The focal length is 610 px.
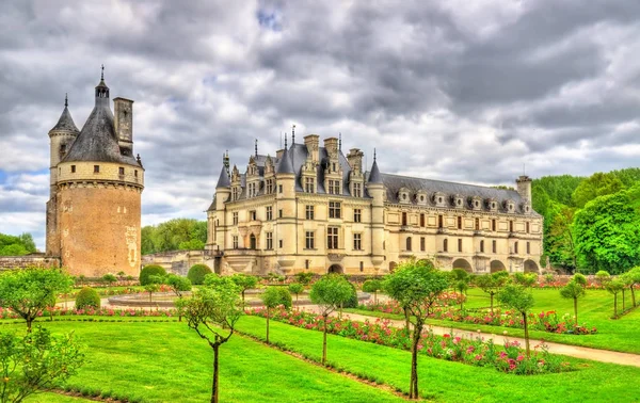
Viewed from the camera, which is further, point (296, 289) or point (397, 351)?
point (296, 289)

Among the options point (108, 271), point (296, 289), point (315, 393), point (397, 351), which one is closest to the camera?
point (315, 393)

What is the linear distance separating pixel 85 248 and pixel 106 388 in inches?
1462

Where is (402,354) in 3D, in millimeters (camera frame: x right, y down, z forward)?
(2550, 4722, 18719)

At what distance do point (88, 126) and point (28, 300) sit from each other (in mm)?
34709

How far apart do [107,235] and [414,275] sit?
38.5m

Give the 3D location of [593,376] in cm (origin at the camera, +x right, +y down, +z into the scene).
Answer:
(683, 438, 1514)

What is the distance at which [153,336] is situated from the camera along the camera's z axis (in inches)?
787

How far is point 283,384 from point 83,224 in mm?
38154

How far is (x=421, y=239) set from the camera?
6631 cm

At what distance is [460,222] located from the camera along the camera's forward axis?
70000 millimetres

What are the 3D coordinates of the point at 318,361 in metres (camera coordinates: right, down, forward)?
(-0.05, 4.56, 17.22)

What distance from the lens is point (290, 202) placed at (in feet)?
174

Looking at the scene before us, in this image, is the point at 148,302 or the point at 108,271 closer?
the point at 148,302

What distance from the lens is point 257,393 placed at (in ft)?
44.2

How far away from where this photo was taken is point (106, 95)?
51.8m

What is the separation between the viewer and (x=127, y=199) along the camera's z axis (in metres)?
49.8

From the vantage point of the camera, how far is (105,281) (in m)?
42.6

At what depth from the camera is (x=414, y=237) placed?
65375 millimetres

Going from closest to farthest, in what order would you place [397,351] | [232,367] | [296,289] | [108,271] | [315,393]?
[315,393] < [232,367] < [397,351] < [296,289] < [108,271]

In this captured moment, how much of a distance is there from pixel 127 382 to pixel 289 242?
39193mm

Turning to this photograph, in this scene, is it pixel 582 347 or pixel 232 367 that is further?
pixel 582 347

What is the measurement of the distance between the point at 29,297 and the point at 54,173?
39367 mm
